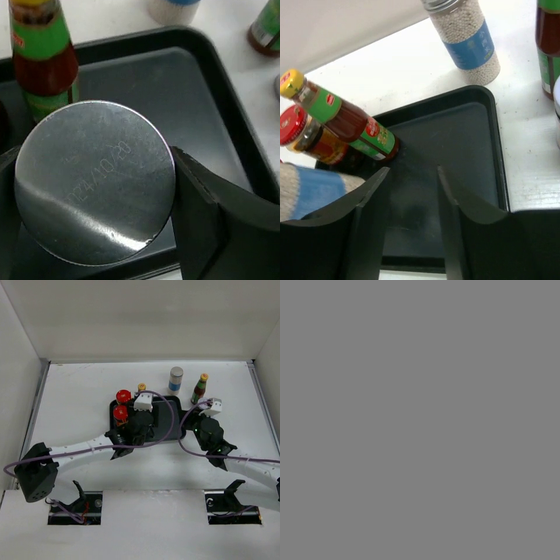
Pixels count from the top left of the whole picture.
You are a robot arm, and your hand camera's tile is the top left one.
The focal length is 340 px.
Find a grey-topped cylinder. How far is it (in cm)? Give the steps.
Pixel: (94, 204)
Endpoints: (94, 101), (94, 266)
Size in pixels = 266 - 101 = 165 px
True size ≈ 5.7 cm
Distance = focal length × true size / size in pixels = 340 × 5.7 / 165 = 11.7 cm
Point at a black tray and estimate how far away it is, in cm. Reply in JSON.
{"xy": [183, 104], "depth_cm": 37.3}
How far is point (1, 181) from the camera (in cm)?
11.3
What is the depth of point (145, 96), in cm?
37.4
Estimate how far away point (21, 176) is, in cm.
11.5
